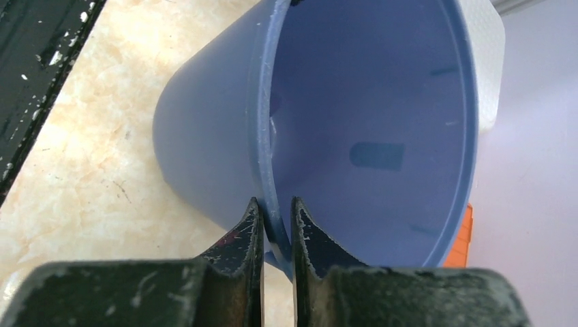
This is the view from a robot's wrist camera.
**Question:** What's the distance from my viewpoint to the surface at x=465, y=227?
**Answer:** The surface at x=465, y=227 sits 58.1 centimetres from the camera.

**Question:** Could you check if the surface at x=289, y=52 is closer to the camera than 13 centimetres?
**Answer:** No.

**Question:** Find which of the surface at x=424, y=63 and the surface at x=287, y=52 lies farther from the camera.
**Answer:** Ranking the surface at x=424, y=63 and the surface at x=287, y=52 by depth, the farther comes out as the surface at x=287, y=52.

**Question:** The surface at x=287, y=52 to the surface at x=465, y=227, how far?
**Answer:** The distance from the surface at x=287, y=52 to the surface at x=465, y=227 is 51.4 centimetres.

